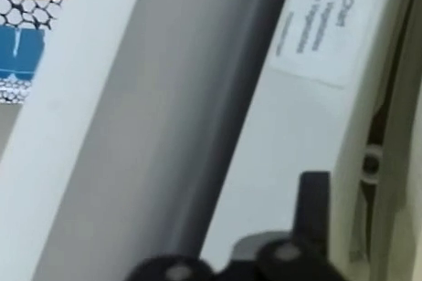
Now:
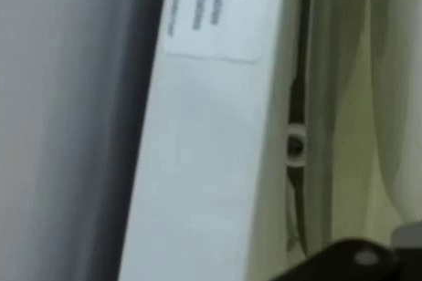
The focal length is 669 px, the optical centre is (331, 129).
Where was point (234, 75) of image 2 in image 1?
[323, 95]
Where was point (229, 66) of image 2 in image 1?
[321, 87]
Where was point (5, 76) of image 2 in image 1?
[143, 70]
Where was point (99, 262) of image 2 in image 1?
[189, 233]
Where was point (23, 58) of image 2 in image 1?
[159, 58]
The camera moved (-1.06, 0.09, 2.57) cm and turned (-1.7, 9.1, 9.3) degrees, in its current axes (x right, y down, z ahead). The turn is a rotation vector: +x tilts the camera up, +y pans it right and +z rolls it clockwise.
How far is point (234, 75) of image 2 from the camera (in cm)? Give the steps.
Same point in image 1: (323, 95)
Lens distortion: small
Without the rotation = (323, 95) rotated by (1.7, -9.1, -9.3) degrees = (209, 85)
Disparity in x = 209 − 234 = -25 px
Pixels from centre = 209 − 331 = -122 px
Depth = (focal length × move right − pixels from centre × move ahead) / disparity = (669 × (-1.06) − (-122) × 2.57) / (-25) = (-709.14 − (-313.54)) / (-25) = -395.6 / (-25) = 15.8 cm
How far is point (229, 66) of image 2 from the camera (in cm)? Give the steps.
Same point in image 1: (321, 87)
Lens distortion: small
Without the rotation = (321, 87) rotated by (1.7, -9.1, -9.3) degrees = (205, 77)
Disparity in x = 205 − 229 = -24 px
Pixels from centre = 205 − 331 = -126 px
Depth = (focal length × move right − pixels from centre × move ahead) / disparity = (669 × (-1.06) − (-126) × 2.57) / (-24) = (-709.14 − (-323.82)) / (-24) = -385.32 / (-24) = 16.1 cm
